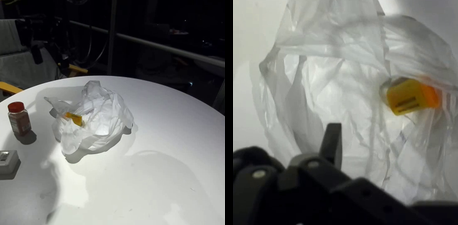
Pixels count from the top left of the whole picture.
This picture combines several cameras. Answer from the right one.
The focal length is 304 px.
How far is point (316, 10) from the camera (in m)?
0.31
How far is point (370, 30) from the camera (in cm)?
32.1
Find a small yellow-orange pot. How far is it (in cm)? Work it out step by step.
Location: (409, 98)
Edges: (387, 100), (436, 90)
Size in pixels = √((436 − 387)² + (100 − 90)²) = 50 px
True size ≈ 6.6 cm
Distance from the camera = focal length × true size / size in pixels = 304 × 6.6 / 50 = 40.1 cm
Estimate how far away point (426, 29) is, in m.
0.37
